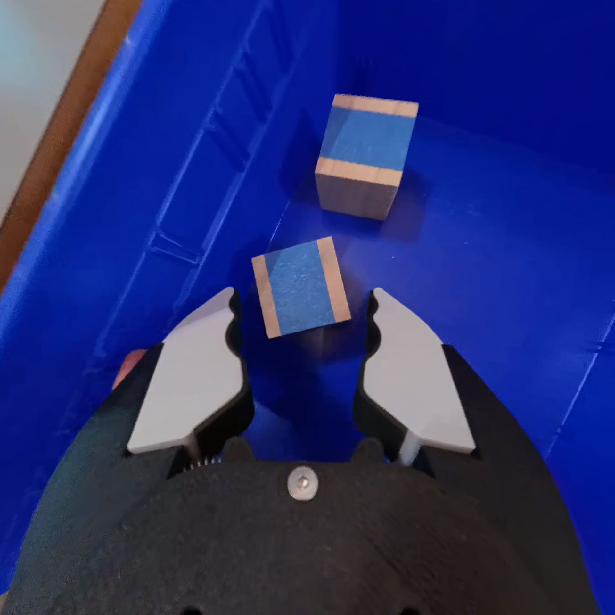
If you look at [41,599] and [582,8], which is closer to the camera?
[41,599]

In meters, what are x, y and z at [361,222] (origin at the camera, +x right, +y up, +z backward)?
(0.032, 0.050, -0.153)

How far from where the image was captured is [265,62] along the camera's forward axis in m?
0.10

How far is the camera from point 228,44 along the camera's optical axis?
8.3 centimetres

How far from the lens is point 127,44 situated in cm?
6.5

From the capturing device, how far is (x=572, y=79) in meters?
0.11

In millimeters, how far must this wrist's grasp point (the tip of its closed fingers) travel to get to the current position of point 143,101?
98

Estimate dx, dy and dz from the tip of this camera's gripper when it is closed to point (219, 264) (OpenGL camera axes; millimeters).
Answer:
(-41, 12, 20)

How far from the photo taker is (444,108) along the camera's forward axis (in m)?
0.14

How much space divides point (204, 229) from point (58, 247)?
5.0cm

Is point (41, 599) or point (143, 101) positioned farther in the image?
point (143, 101)

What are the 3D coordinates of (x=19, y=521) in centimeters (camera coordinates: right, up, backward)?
(-10.0, -7.4, -9.0)

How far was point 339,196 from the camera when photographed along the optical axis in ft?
0.44

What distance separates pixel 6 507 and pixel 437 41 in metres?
0.24

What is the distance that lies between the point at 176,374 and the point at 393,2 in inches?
6.73

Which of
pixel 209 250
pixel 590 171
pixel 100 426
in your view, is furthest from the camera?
pixel 590 171

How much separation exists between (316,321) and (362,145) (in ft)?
0.27

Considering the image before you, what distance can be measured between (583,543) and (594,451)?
36 mm

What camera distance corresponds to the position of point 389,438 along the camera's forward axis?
6.8 centimetres

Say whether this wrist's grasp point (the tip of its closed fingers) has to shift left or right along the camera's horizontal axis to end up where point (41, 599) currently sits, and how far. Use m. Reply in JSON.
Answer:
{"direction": "left", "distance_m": 0.040}

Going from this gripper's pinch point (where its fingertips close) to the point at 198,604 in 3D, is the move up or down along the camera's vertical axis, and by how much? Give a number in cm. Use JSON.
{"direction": "down", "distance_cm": 5.2}

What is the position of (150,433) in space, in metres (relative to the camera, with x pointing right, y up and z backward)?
(-0.038, -0.030, -0.062)

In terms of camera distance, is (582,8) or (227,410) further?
(582,8)

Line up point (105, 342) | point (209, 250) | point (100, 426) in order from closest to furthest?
point (100, 426) → point (105, 342) → point (209, 250)

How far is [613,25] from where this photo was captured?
0.09 m

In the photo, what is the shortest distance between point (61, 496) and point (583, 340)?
207 mm

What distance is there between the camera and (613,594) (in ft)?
0.29
